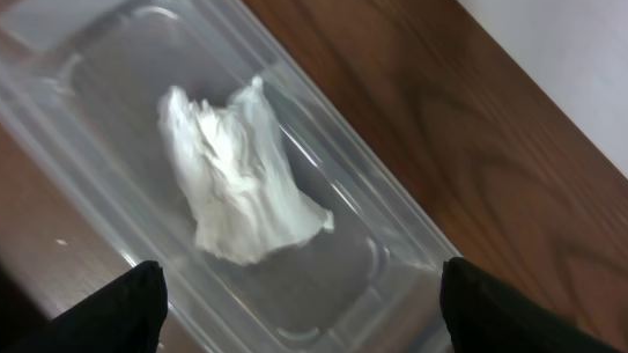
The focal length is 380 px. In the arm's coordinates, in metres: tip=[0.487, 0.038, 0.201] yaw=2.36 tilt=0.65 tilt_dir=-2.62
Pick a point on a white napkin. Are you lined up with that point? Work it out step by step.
White napkin: at (257, 217)
Going straight down, the gripper lands at: (248, 232)
Gap right in the picture ~ 0.006 m
Gap up in the picture ~ 0.012 m
Picture right, in the arm's axes = (cos(yaw), sin(yaw)) = (cos(2.36), sin(2.36)) = (-0.710, 0.704)
Picture up, in the arm's axes = (-sin(yaw), cos(yaw)) = (-0.704, -0.710)
Move = gap right * picture right + gap up * picture up = 0.006 * (-0.710, 0.704) + 0.012 * (-0.704, -0.710) = (-0.013, -0.004) m
Target = tip + move = (0.487, 0.038) + (-0.013, -0.004) = (0.474, 0.034) m
Distance to move = sqrt((-0.013)**2 + (-0.004)**2) = 0.014 m
Lined up (within 0.02 m)? 0.014 < 0.02, so yes
